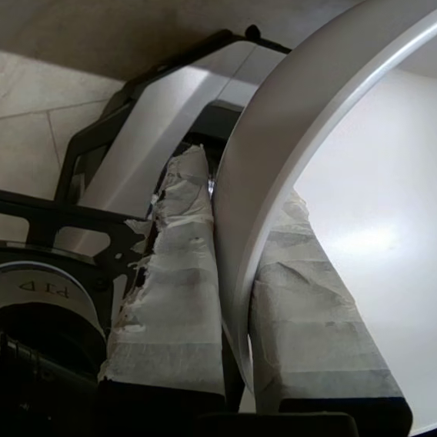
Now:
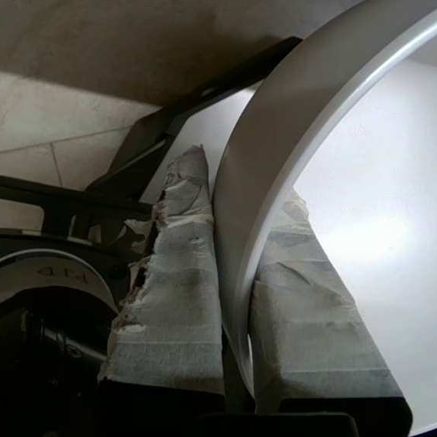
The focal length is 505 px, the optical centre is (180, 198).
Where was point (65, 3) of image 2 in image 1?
[59, 0]
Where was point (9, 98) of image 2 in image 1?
[15, 74]
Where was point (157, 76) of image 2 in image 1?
[131, 59]
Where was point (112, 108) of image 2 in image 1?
[96, 83]
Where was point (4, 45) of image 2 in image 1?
[11, 32]
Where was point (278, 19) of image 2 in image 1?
[227, 16]
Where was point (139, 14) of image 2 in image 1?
[117, 10]
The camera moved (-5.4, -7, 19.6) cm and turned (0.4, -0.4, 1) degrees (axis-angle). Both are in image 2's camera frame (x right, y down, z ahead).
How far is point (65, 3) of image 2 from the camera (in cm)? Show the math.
In image 1: (59, 0)
Lens distortion: small
Without the rotation = (59, 0) rotated by (-0.4, 0.4, -1) degrees = (60, 6)
Disparity in x = 60 - 65 = -5 px, too small to triangulate
Depth by eye ~ 65.5 cm
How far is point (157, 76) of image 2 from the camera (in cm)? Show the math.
In image 1: (131, 59)
Lens distortion: small
Without the rotation = (131, 59) rotated by (-0.4, 0.4, -1) degrees = (132, 64)
Disparity in x = 132 - 157 = -25 px
Pixels from centre = 132 - 180 = -48 px
Depth = (focal length * move right - pixels from centre * move ahead) / disparity = (505 * (-5.4) - (-48) * 19.6) / (-25) = (-2727 - (-940.8)) / (-25) = -1786.2 / (-25) = 71.4 cm
